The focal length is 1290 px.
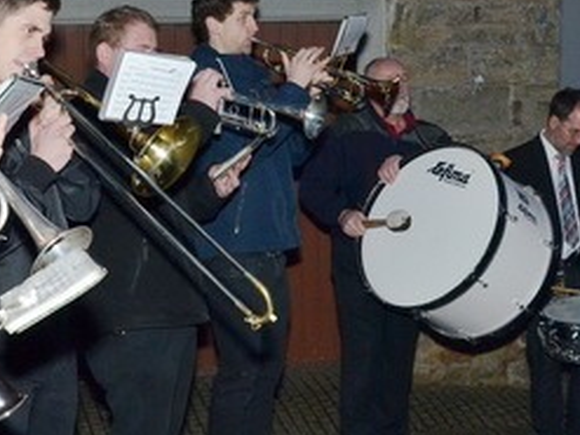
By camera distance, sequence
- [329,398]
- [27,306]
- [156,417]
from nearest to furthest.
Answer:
[27,306] → [156,417] → [329,398]

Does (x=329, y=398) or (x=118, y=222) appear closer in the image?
(x=118, y=222)

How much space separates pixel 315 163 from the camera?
6.33 m

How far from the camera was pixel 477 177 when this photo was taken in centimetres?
590

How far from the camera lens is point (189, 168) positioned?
5.06 m

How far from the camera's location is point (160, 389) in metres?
4.70

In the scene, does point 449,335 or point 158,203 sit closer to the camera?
point 158,203

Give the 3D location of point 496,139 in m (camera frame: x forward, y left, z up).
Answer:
(8.47, -1.34, 0.51)

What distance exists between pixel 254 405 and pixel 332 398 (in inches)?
99.3

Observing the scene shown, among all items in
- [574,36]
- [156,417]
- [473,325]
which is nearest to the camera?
[156,417]

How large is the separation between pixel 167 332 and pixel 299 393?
3.49 m

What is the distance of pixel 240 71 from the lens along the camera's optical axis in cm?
545

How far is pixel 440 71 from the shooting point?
27.4 ft

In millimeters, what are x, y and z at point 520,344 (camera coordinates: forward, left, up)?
(8344, -1459, -804)

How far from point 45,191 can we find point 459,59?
191 inches

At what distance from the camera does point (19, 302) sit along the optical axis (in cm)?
249

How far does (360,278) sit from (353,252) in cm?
13

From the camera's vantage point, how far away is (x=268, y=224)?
213 inches

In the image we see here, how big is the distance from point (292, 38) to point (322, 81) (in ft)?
9.57

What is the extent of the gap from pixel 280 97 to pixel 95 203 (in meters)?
1.30

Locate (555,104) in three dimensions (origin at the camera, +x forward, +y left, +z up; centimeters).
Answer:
(691, -140, 60)

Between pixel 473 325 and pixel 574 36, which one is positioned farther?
pixel 574 36

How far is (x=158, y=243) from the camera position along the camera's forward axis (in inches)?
187
